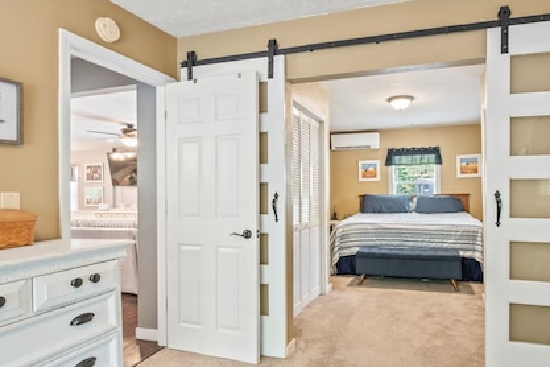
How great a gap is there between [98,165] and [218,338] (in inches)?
283

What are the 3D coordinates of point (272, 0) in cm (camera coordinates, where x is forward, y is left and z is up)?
(234, 0, 118)

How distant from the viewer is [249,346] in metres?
2.49

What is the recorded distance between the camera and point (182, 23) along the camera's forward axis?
272 cm

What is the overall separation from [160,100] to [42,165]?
3.44ft

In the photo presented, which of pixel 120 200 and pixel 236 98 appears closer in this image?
pixel 236 98

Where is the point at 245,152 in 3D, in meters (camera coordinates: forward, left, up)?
(2.53, 0.19, 0.22)

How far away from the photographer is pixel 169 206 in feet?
9.29

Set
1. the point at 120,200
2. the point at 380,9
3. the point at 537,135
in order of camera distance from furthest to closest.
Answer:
the point at 120,200 > the point at 380,9 > the point at 537,135

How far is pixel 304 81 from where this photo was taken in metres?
2.60

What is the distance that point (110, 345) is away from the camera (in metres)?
1.76

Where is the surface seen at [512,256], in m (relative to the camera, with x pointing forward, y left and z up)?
(1.95, -1.46, -0.45)

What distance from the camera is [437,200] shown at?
6.13 meters

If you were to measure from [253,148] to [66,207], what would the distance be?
114 cm

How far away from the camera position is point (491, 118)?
1990mm

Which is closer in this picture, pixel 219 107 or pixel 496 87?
pixel 496 87

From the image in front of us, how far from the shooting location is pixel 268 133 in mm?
2588

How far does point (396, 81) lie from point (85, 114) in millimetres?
4633

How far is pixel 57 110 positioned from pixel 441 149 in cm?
637

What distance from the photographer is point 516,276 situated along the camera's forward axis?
1.94m

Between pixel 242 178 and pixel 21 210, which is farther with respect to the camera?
pixel 242 178

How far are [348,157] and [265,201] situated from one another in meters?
5.11

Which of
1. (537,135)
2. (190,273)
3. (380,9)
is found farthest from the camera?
(190,273)
